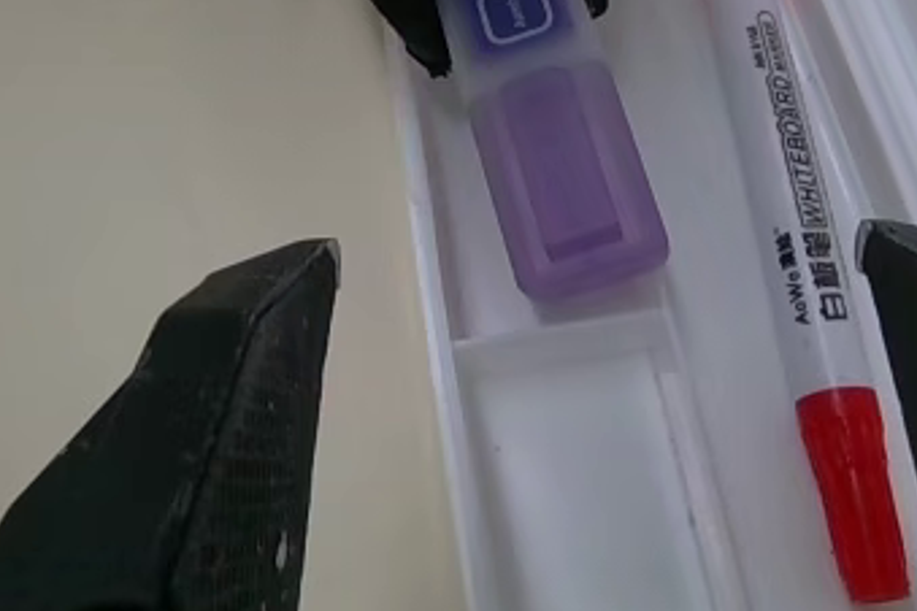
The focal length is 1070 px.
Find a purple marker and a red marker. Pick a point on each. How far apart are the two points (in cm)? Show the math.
Purple marker: pixel (577, 212), depth ≈ 17.6 cm
Red marker: pixel (842, 428), depth ≈ 16.6 cm
Gap in the image plane ≈ 5.3 cm
Depth gap = 17.6 − 16.6 = 1.0 cm
Straight-line distance = √(gap in the image plane² + depth gap²) = √(5.3² + 1.0²) = 5.4 cm
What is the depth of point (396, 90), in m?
0.21
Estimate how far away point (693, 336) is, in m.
0.18
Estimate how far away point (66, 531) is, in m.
0.06
